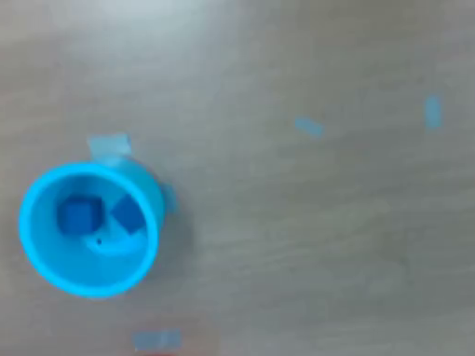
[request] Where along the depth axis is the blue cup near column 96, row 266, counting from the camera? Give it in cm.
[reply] About 46.2 cm.
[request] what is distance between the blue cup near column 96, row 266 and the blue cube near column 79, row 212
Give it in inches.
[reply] Roughly 1.9 in in a straight line.
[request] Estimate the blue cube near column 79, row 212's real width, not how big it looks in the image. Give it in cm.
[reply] Best guess: 3.4 cm.
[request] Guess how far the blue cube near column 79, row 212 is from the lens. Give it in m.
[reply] Depth: 0.445 m.
